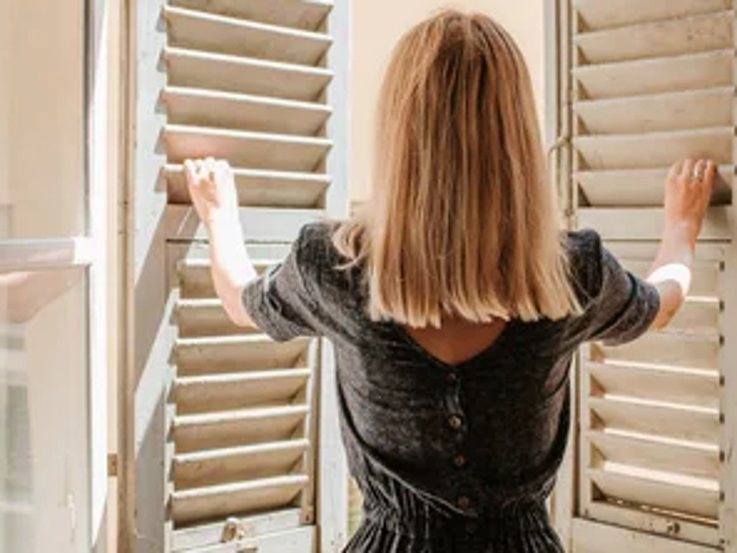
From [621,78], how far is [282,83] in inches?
21.8

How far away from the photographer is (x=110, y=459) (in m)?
2.04

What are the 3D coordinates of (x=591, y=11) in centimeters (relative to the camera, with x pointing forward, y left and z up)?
(202, -37, 44)

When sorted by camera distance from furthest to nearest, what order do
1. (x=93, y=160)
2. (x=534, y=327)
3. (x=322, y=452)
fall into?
1. (x=322, y=452)
2. (x=93, y=160)
3. (x=534, y=327)

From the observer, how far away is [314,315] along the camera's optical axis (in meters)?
1.42

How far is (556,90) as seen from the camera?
2072mm

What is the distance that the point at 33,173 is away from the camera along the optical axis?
1.67m

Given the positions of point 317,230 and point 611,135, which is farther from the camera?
point 611,135

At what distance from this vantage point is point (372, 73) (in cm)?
507

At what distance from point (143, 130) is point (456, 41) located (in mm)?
738

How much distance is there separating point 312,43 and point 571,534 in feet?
3.07

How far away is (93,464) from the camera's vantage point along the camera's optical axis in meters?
1.74

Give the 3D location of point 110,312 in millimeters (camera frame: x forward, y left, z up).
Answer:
(2076, 422, -59)

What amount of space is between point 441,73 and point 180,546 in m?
1.02

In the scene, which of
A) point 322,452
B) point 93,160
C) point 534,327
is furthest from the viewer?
point 322,452

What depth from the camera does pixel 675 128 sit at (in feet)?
6.40

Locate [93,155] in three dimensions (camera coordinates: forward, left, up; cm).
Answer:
(173, 38, 17)

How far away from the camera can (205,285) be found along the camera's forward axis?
6.54 ft

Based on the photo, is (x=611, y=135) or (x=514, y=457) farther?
(x=611, y=135)

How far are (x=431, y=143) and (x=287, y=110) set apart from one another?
76 centimetres

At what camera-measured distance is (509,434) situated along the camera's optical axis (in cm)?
137

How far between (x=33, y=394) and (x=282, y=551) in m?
0.58

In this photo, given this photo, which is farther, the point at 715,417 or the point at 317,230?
the point at 715,417
